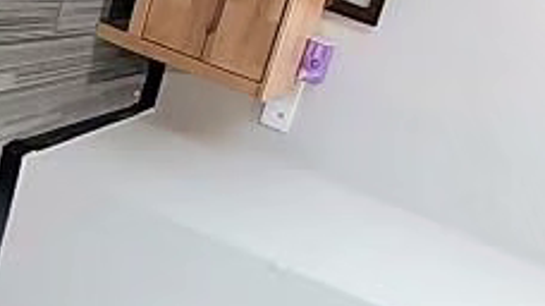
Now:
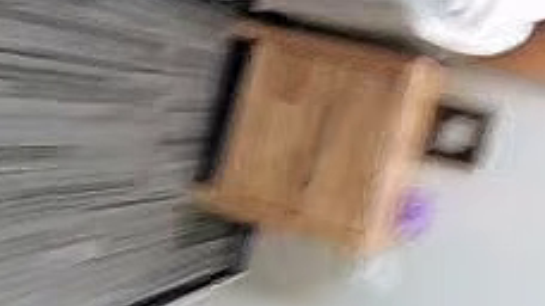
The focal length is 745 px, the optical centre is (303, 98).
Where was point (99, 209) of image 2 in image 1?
[11, 43]
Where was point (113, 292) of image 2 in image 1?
[29, 121]
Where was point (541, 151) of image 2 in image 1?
[432, 7]
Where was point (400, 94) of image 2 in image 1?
out of view
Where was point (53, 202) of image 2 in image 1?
out of view
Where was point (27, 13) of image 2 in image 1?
out of view
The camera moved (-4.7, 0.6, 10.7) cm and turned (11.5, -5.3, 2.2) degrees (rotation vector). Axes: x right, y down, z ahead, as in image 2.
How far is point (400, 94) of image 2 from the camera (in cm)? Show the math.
In image 1: out of view, so can't triangulate
Estimated depth ≈ 138.4 cm
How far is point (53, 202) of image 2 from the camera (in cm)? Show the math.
In image 1: out of view, so can't triangulate
Estimated depth ≈ 116.6 cm
